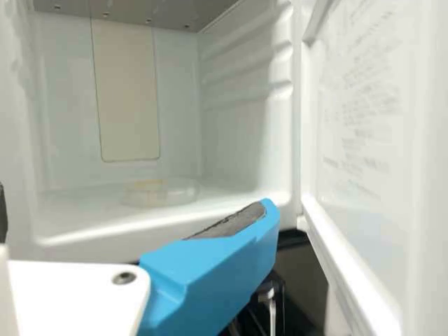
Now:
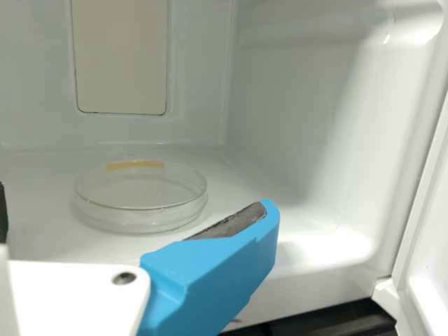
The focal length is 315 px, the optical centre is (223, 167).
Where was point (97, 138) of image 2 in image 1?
[115, 179]
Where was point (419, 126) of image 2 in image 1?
[294, 132]
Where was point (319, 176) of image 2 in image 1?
[260, 171]
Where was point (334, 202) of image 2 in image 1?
[269, 181]
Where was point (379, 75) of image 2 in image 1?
[275, 113]
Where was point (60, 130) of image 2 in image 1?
[90, 176]
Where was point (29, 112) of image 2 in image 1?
[68, 166]
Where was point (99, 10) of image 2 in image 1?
[114, 97]
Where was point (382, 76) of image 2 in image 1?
[276, 113]
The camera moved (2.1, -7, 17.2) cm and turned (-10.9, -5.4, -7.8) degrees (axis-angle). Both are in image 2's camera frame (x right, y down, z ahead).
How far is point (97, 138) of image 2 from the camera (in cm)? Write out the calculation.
In image 1: (115, 179)
Lens distortion: small
With the camera's turn undone = (115, 179) rotated by (10.9, 5.4, 7.8) degrees = (149, 107)
Parallax in x = 149 - 97 = 52 px
Pixels from centre = 149 - 223 = -74 px
Depth = (focal length * move right - pixels from centre * move ahead) / parallax = (315 * 2.1 - (-74) * 17.2) / 52 = (661.5 - (-1272.8)) / 52 = 1934.3 / 52 = 37.2 cm
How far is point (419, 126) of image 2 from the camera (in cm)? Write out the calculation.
In image 1: (294, 132)
Lens distortion: small
With the camera's turn undone = (294, 132) rotated by (10.9, 5.4, 7.8) degrees = (338, 80)
Parallax in x = 338 - 419 = -81 px
Pixels from centre = 338 - 223 = 115 px
Depth = (focal length * move right - pixels from centre * move ahead) / parallax = (315 * 2.1 - 115 * 17.2) / (-81) = (661.5 - 1978) / (-81) = -1316.5 / (-81) = 16.3 cm
